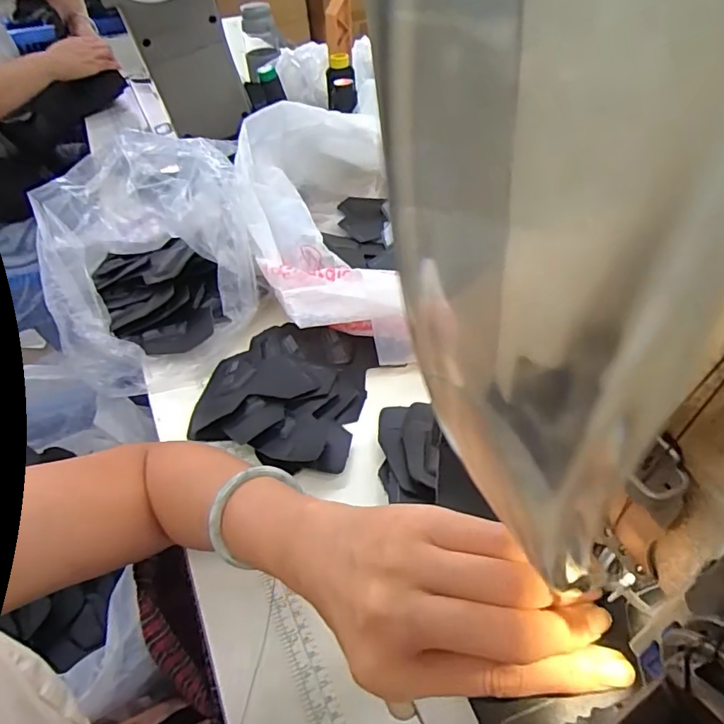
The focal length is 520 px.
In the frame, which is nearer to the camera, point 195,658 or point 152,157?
point 195,658

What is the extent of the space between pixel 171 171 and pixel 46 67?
0.675 m

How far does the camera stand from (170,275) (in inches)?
23.62

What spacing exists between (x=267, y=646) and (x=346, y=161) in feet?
2.113

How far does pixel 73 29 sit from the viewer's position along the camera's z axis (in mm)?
1160

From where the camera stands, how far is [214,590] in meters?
0.391

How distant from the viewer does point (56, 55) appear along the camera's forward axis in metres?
0.987

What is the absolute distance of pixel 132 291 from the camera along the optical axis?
609mm

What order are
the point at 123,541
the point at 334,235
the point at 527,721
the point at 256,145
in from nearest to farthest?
the point at 527,721, the point at 123,541, the point at 256,145, the point at 334,235

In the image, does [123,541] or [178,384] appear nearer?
[123,541]

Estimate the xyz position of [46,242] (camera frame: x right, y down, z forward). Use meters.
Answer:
(-0.340, -0.129, 0.561)

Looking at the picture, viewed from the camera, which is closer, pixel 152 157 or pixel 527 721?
pixel 527 721

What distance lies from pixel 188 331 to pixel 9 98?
70.3 cm

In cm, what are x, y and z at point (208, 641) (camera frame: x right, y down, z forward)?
(-11.0, 20.0, 37.1)

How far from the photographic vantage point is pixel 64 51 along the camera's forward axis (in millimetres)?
1004

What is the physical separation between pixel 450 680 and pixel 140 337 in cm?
50.4

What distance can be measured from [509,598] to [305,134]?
683 mm

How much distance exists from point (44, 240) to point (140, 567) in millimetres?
357

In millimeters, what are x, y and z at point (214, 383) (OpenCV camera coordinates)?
(-151, 22, 530)

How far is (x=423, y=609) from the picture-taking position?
0.569 feet

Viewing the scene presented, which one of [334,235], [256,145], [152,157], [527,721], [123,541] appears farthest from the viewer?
[334,235]

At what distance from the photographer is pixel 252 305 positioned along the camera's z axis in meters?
0.560

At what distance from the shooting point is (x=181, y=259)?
2.021ft
